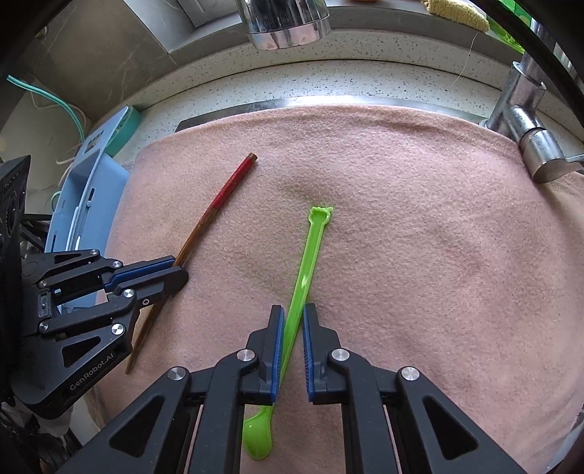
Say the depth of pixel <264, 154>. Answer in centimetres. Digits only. 15.4
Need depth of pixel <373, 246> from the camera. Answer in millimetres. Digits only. 118
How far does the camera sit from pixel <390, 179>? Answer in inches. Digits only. 4.8
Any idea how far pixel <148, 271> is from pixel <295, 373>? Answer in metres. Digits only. 0.118
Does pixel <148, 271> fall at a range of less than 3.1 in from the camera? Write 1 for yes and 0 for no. 0
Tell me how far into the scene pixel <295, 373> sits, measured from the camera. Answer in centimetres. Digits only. 11.5
